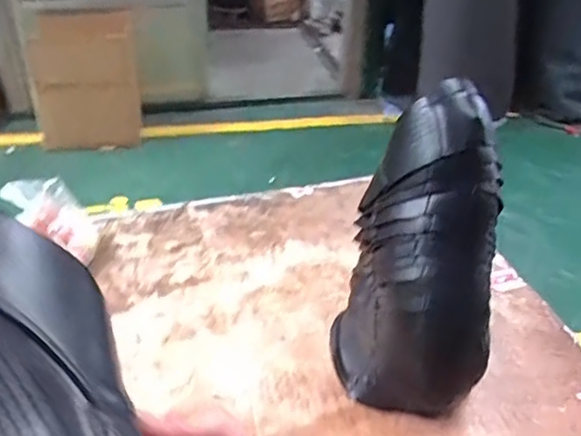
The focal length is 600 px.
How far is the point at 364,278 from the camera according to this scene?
77.7cm

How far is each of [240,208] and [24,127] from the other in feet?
6.19

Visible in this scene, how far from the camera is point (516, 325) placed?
986 mm

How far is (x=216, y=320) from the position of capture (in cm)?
95.7

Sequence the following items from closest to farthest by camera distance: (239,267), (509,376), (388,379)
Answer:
(388,379) < (509,376) < (239,267)

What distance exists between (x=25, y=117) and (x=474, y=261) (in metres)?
2.47

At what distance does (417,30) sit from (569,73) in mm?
692

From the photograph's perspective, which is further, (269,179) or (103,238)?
(269,179)

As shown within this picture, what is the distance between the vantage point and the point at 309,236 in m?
1.16

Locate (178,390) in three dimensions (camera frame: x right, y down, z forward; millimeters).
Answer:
(-161, 247, 857)

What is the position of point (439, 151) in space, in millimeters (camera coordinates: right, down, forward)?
(161, -72, 644)

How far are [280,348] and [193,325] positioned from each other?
0.16 meters

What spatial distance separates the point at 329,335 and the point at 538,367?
31.8 centimetres

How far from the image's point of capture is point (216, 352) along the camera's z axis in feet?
3.00

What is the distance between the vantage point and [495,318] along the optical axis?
993 mm

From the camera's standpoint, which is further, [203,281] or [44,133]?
[44,133]

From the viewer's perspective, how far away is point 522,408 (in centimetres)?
85.1

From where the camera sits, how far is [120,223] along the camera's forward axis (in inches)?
46.53

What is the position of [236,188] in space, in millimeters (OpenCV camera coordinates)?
(-243, -133, 2699)

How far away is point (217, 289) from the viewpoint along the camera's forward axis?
1031 mm

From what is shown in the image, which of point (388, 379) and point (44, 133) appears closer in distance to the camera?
point (388, 379)

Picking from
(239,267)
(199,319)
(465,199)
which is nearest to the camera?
(465,199)

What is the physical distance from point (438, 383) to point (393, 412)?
0.335 ft
